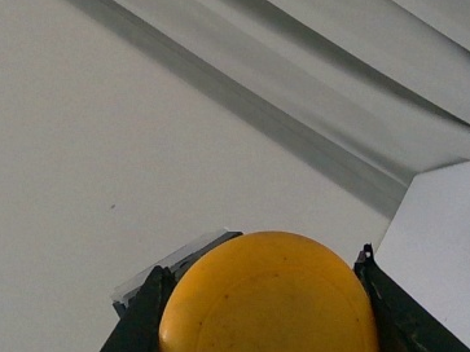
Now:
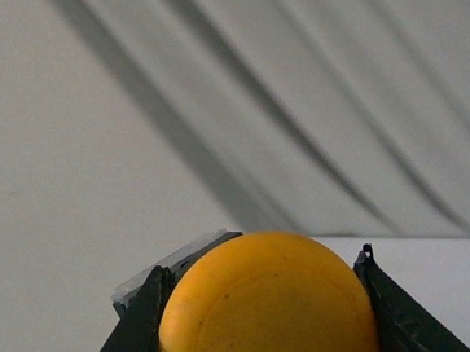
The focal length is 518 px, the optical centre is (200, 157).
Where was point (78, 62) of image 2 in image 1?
[137, 65]
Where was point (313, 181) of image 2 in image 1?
[402, 116]
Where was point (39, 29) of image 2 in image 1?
[93, 44]
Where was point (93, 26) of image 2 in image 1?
[142, 26]
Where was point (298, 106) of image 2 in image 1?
[361, 42]
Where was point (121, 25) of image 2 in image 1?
[166, 16]
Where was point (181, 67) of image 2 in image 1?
[235, 39]
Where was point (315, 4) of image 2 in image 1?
out of view
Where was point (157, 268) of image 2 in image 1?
on the gripper
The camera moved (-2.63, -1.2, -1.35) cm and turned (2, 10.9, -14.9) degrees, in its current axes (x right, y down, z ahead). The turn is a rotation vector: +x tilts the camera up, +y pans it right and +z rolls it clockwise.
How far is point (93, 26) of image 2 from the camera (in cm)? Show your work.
Same point in image 1: (142, 26)
Lens distortion: small
Without the rotation = (142, 26) rotated by (-2, -10.9, 14.9) degrees = (76, 17)
Parallax in x = 76 - 93 = -17 px
Pixels from centre = 76 - 200 = -124 px
Depth = (focal length × move right - pixels from centre × move ahead) / parallax = (518 × (-2.63) - (-124) × (-1.35)) / (-17) = (-1362.34 - 167.4) / (-17) = -1529.74 / (-17) = 90.0 cm
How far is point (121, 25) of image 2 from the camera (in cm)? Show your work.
Same point in image 1: (166, 16)
Lens distortion: small
Without the rotation = (166, 16) rotated by (-2, -10.9, 14.9) degrees = (103, 15)
Parallax in x = 103 - 121 = -18 px
Pixels from centre = 103 - 200 = -97 px
Depth = (focal length × move right - pixels from centre × move ahead) / parallax = (518 × (-2.63) - (-97) × (-1.35)) / (-18) = (-1362.34 - 130.95) / (-18) = -1493.29 / (-18) = 83.0 cm
